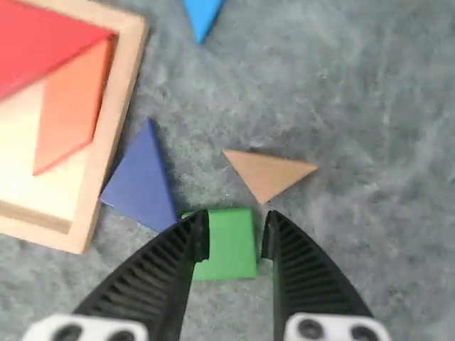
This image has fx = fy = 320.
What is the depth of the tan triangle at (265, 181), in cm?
16.3
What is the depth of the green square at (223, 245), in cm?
17.4
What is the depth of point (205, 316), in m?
0.18
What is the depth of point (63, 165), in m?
0.16
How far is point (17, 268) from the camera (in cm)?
17.7
